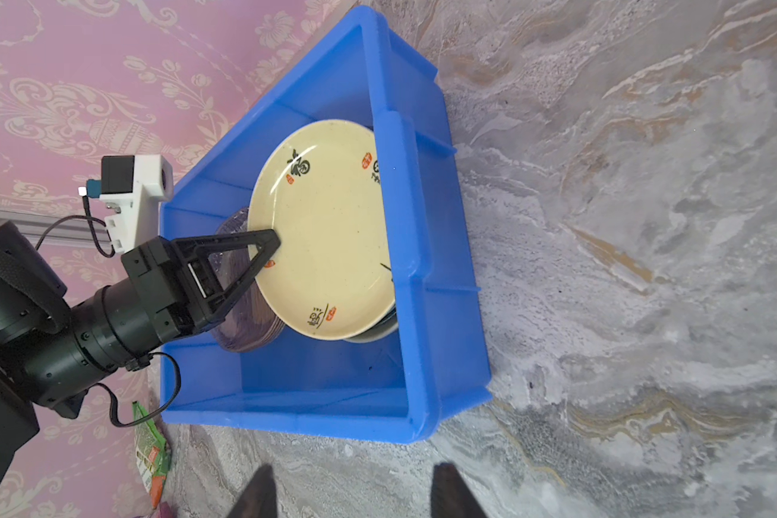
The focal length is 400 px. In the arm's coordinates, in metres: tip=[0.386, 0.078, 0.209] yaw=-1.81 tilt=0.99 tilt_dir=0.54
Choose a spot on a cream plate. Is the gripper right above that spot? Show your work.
Cream plate: at (327, 275)
Going straight down, the gripper lands at: (598, 395)
Error right in the image ≈ -0.167 m
Error up in the image ≈ 0.074 m
Image right, in the arm's axes = (cos(yaw), sin(yaw)) = (cos(-1.81), sin(-1.81)) = (-0.237, -0.972)
Image up, in the arm's axes = (-sin(yaw), cos(yaw)) = (0.972, -0.237)
Move = error right · image right + error up · image up = -0.167 · (-0.237, -0.972) + 0.074 · (0.972, -0.237) = (0.112, 0.145) m
Target = tip + move = (0.386, 0.078) + (0.112, 0.145) = (0.498, 0.223) m
Length of the move = √(0.112² + 0.145²) = 0.183 m
Lined up (within 0.02 m)? 0.183 ≥ 0.02, so no
